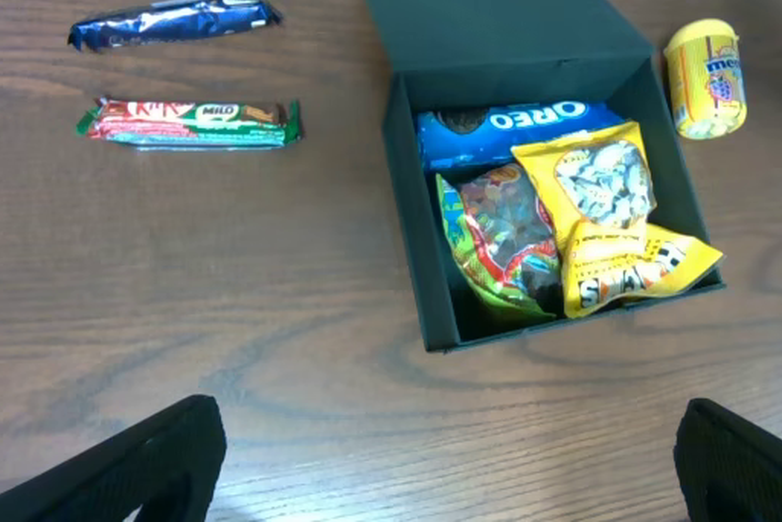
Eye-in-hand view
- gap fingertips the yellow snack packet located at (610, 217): 289 mm.
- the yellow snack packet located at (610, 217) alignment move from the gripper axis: Right 117 mm and down 63 mm.
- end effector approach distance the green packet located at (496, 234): 256 mm.
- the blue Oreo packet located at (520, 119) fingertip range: 309 mm.
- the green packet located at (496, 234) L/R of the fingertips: Right.
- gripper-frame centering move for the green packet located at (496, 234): Right 36 mm and down 76 mm.
